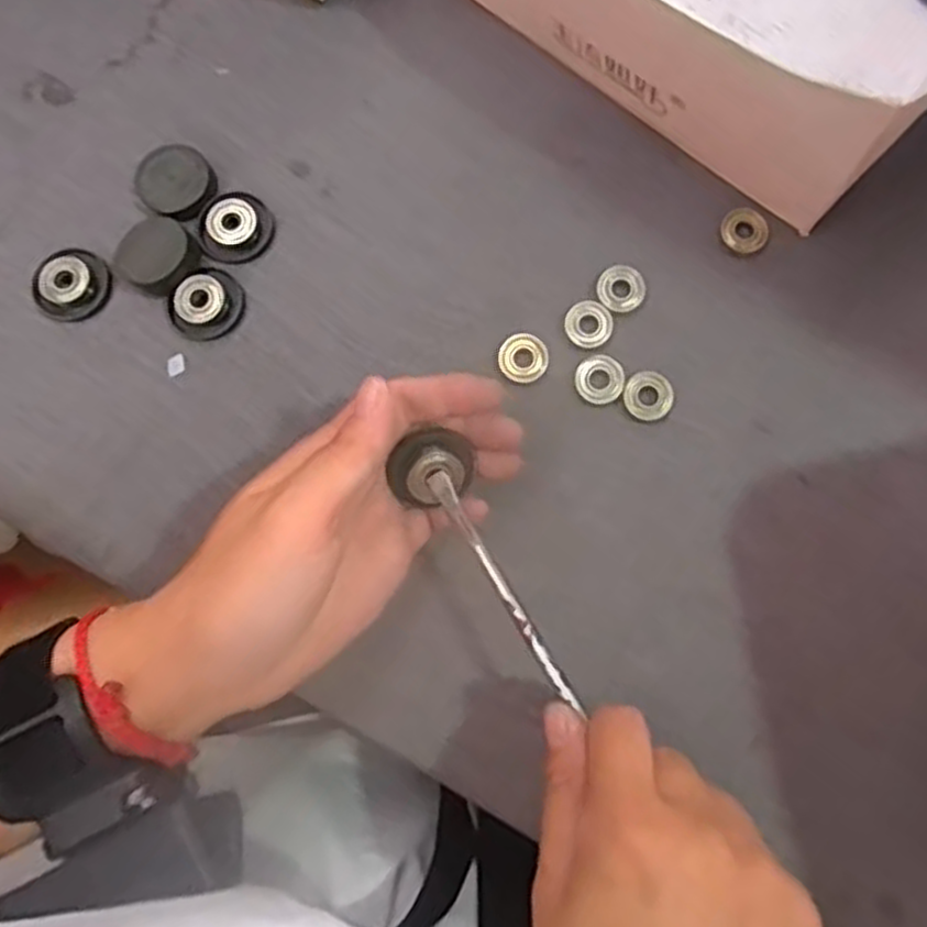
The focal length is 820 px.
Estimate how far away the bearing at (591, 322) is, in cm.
35.9
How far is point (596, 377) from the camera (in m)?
0.351
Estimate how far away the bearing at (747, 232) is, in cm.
37.0
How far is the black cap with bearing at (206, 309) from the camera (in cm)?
35.6
